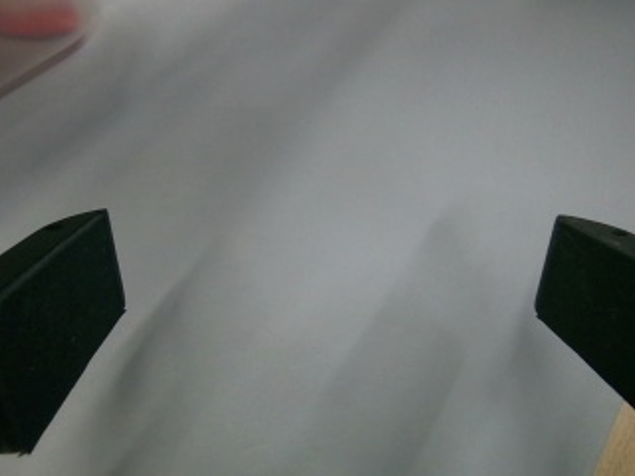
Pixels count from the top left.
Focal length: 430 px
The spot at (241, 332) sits 11 centimeters from the camera.
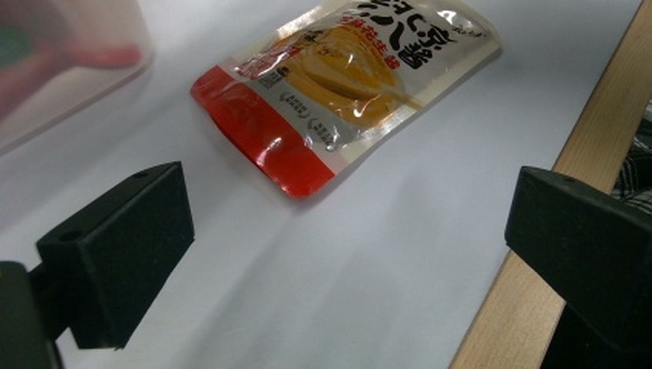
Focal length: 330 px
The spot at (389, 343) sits 12 centimeters from the camera.
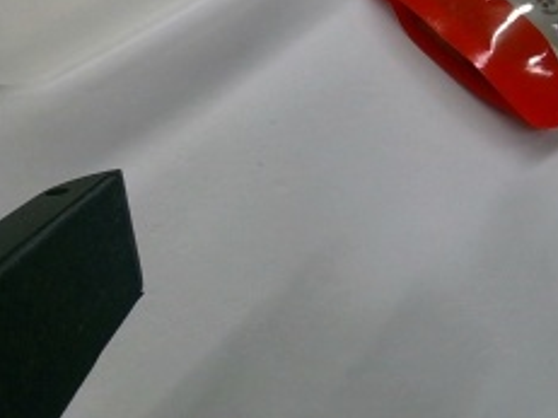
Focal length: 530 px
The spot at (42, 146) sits 17 centimeters from the camera.
